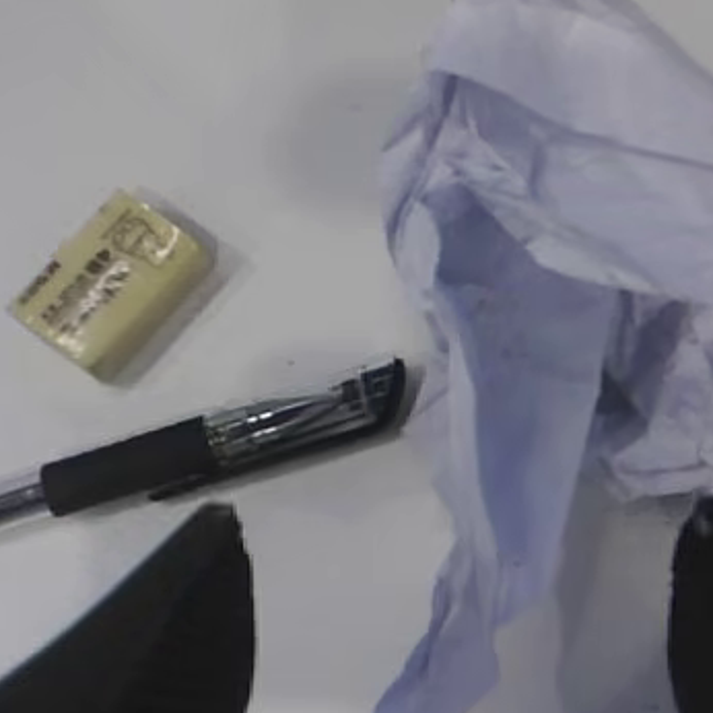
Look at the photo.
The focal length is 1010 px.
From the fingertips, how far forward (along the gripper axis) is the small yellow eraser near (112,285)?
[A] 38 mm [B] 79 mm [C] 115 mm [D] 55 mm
[B]
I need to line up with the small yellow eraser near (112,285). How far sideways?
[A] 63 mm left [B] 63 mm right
[A]
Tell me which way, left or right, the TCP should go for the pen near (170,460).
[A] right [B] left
[B]
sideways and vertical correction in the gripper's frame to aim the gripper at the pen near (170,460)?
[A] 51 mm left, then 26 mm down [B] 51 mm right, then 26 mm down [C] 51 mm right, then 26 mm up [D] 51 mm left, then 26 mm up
[A]
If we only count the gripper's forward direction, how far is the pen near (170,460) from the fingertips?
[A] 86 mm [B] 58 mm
[B]
